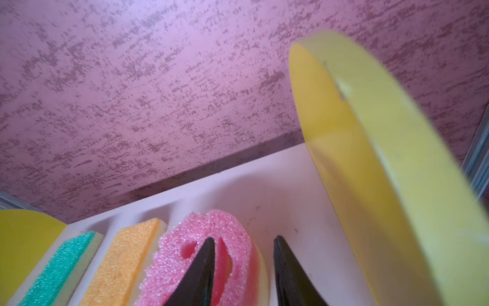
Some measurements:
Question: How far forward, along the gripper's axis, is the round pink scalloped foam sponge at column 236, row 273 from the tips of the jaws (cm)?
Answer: 0.8 cm.

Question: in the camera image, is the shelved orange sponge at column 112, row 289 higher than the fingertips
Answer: No.

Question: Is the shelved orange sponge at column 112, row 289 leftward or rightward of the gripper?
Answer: Left.

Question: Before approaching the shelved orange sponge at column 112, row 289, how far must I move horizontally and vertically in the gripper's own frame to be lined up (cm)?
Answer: 12.8 cm to the left, then 10.9 cm down.

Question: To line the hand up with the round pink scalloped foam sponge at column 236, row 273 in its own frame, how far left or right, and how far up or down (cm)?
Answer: 0.2 cm to the left, then 3.7 cm down.

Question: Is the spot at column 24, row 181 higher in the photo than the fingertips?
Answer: Yes.

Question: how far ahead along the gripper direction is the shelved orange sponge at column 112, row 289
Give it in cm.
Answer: 3.4 cm.

